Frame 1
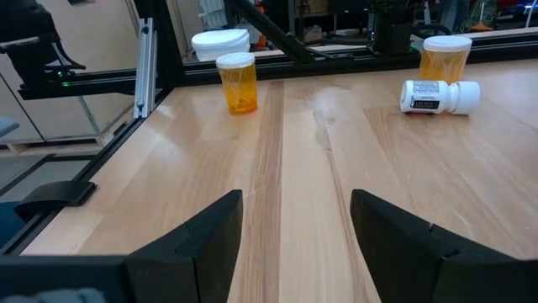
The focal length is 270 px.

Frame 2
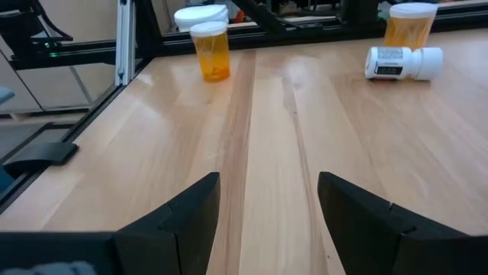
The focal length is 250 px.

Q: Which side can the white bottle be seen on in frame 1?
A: right
